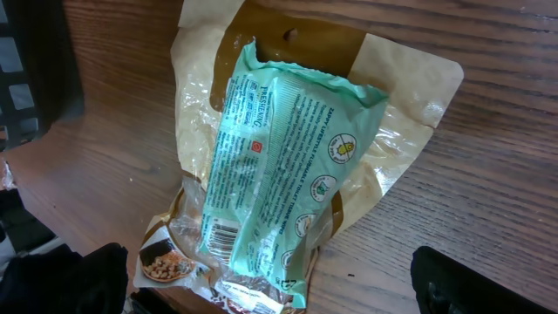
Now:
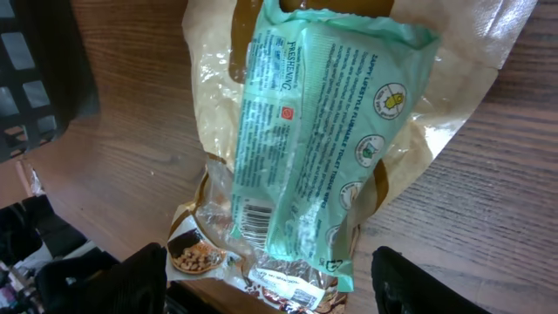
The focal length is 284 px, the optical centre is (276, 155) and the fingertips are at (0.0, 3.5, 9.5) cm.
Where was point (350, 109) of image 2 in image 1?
[308, 151]
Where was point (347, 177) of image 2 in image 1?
[302, 209]
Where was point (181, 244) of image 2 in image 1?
[153, 253]
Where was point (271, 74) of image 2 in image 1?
[245, 112]
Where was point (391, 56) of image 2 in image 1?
[345, 110]
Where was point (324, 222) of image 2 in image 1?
[281, 247]
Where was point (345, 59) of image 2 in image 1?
[307, 109]
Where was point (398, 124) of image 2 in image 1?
[348, 167]
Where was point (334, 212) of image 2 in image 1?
[289, 238]
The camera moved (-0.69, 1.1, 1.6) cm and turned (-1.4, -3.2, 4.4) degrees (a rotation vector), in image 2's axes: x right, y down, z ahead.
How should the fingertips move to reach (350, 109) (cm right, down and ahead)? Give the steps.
In image 1: (308, 151)
Lens distortion: small
Corrected for the turn = (308, 151) rotated by (1.4, 3.2, -4.4) degrees = (324, 141)
Shift in y = 141 - 109 = 32 px
Pixels from centre = 141 - 155 = -14 px
Depth = (focal length × move down - pixels from centre × move ahead) / shift = (284 × 1.1 - (-14) × 1.6) / 32 = (312.4 - (-22.4)) / 32 = 334.8 / 32 = 10.5 cm
Right of the camera = (x - centre x) × depth / focal length = (350 - 276) × 10.5 / 284 = 2.7 cm
Down from the camera = (y - centre y) × depth / focal length = (109 - 155) × 10.5 / 284 = -1.7 cm
Offset = (right, down, depth) - fingertips = (2.7, -1.7, 10.5) - (0.0, 3.5, 9.5) = (2.7, -5.2, 1.0) cm
Between the fingers? no
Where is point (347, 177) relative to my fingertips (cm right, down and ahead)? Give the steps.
In image 1: (302, 209)
Lens distortion: small
Corrected for the turn = (302, 209) rotated by (1.4, 3.2, -4.4) degrees = (322, 199)
Shift in x = 322 - 347 = -25 px
Pixels from centre = 322 - 276 = 46 px
Depth = (focal length × move right - pixels from centre × move ahead) / shift = (284 × (-0.69) - 46 × 1.6) / (-25) = (-195.96 - 73.6) / (-25) = -269.56 / (-25) = 10.8 cm
Right of the camera = (x - centre x) × depth / focal length = (347 - 276) × 10.8 / 284 = 2.7 cm
Down from the camera = (y - centre y) × depth / focal length = (177 - 155) × 10.8 / 284 = 0.8 cm
Offset = (right, down, depth) - fingertips = (2.7, 0.8, 10.8) - (0.0, 3.5, 9.5) = (2.7, -2.7, 1.3) cm
Between the fingers? no
